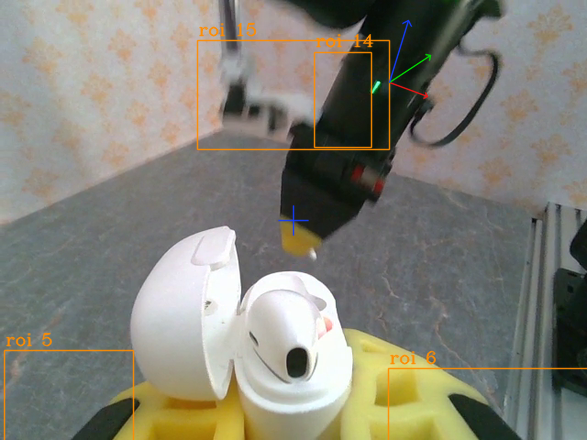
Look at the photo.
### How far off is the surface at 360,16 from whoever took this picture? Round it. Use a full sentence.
In this image, the depth of the surface at 360,16 is roughly 20 centimetres.

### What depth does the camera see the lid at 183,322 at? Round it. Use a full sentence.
The photo places the lid at 183,322 at a depth of 6 centimetres.

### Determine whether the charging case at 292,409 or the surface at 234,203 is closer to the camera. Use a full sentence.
Weighing the charging case at 292,409 against the surface at 234,203 for camera distance, the nearer is the charging case at 292,409.

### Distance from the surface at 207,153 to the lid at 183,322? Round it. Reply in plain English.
Straight-line distance, the lid at 183,322 to the surface at 207,153: 78 centimetres.

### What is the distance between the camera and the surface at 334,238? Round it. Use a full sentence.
Looking through the camera, the surface at 334,238 is about 55 centimetres away.

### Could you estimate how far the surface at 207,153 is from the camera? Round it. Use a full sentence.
The camera's distance to the surface at 207,153 comes out to 80 centimetres.

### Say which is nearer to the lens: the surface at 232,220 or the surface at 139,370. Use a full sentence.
Comparing how far the surface at 232,220 and the surface at 139,370 are from the camera, the nearer is the surface at 139,370.

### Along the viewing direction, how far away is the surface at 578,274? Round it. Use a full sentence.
The distance from the camera to the surface at 578,274 is 48 centimetres.

